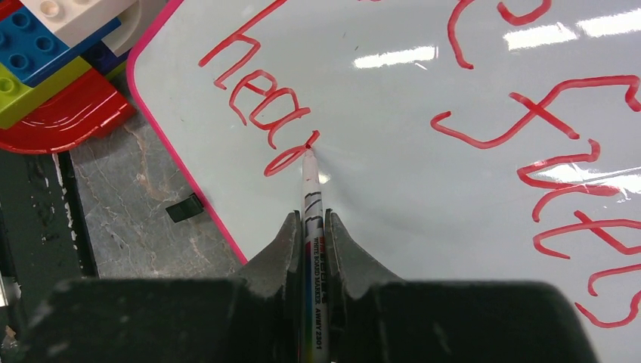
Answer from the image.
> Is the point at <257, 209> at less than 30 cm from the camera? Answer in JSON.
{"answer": true}
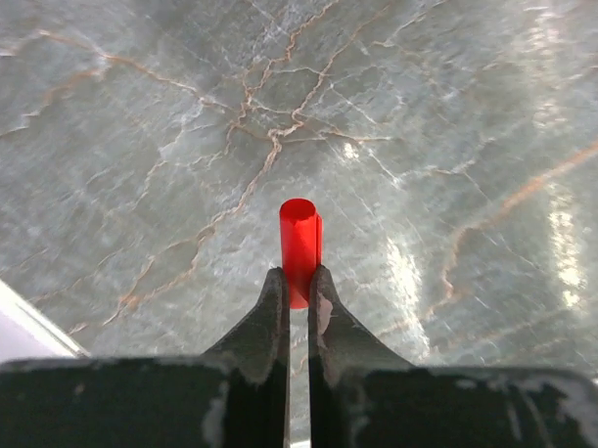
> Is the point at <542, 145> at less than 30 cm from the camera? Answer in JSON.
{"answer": true}
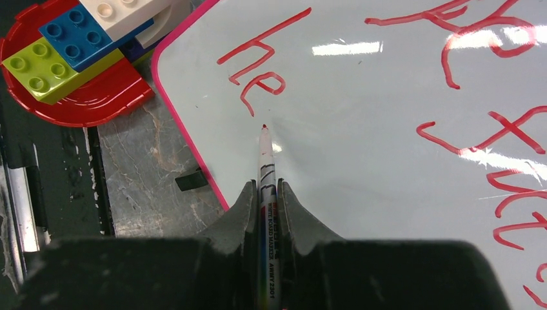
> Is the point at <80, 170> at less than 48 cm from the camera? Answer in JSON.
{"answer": true}
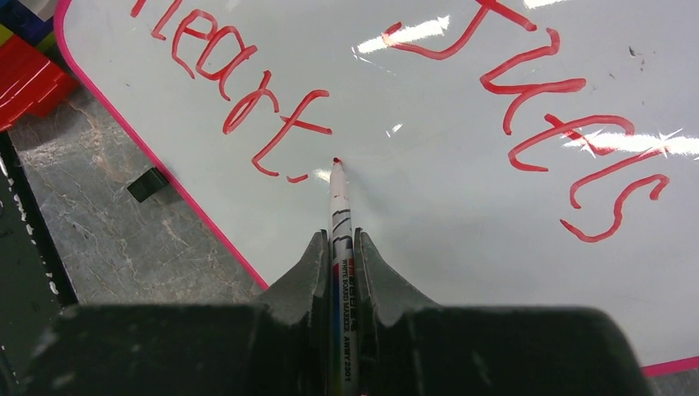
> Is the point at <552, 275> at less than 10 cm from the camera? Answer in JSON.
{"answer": false}
